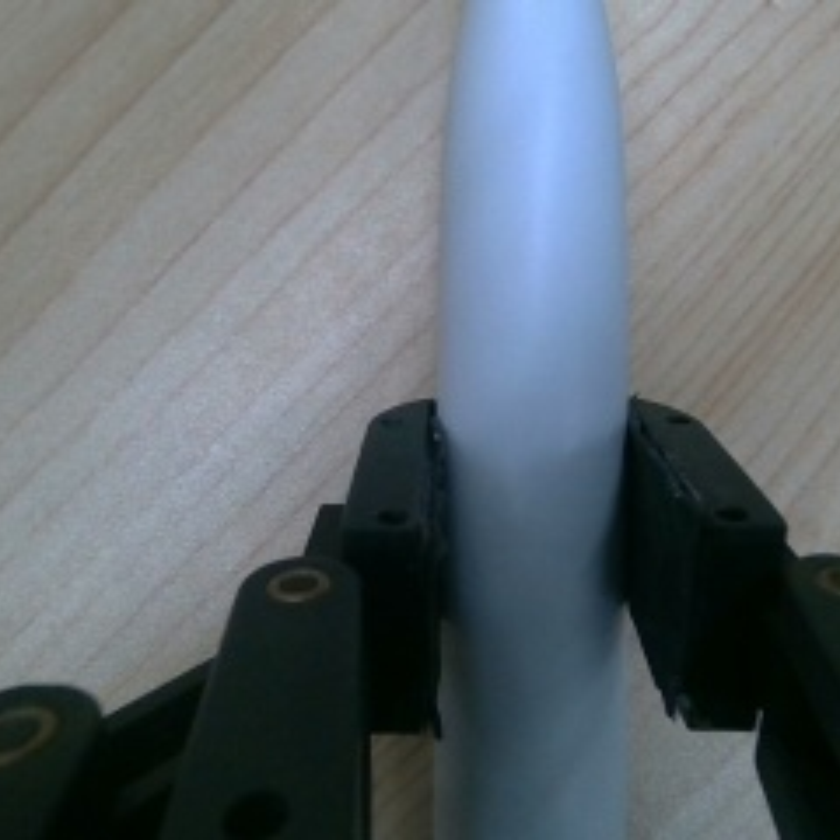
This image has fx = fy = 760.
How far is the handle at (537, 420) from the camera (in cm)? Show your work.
Physical size ≈ 2.2 cm
Edges: (439, 420), (624, 420)
Size in the image = 624 - 439 = 185 px
Depth = focal length * physical size / size in the image = 760 * 2.2 / 185 = 9.0 cm
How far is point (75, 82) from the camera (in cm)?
11.0
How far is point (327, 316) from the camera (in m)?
0.112
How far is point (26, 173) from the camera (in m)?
0.110
